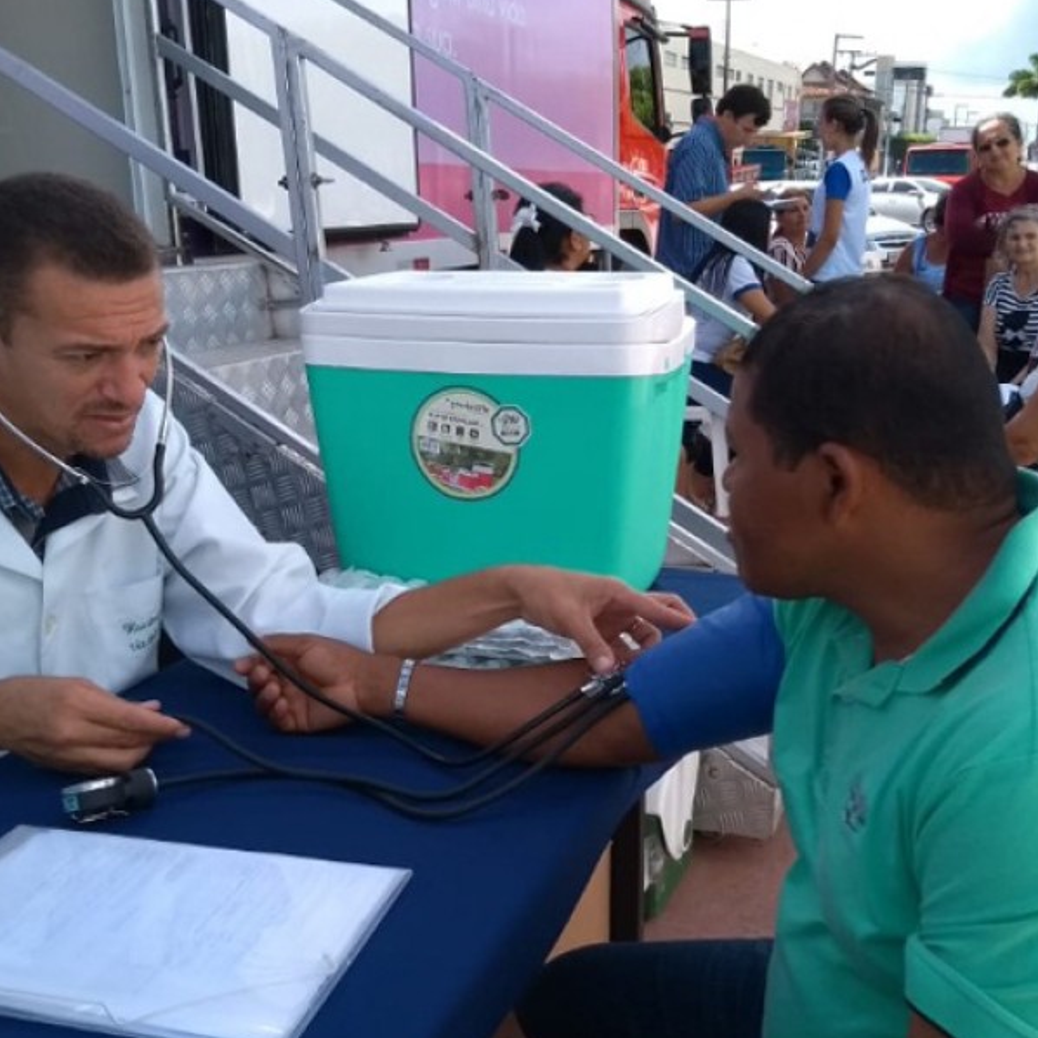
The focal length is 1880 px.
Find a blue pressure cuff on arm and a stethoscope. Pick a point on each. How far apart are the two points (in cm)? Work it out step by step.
Blue pressure cuff on arm: pixel (710, 679), depth ≈ 159.3 cm
Stethoscope: pixel (82, 474), depth ≈ 164.2 cm
Difference in the image plane ≈ 57.4 cm
Depth difference = 164.2 - 159.3 = 4.9 cm
Straight-line distance = √(difference in the image plane² + depth difference²) = √(57.4² + 4.9²) = 57.6 cm
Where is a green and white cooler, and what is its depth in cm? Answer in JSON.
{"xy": [500, 419], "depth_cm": 190.2}
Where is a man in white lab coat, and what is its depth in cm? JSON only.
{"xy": [35, 542], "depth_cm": 165.5}
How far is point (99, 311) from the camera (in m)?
1.62
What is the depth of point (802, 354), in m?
1.25
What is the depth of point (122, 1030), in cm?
120.4
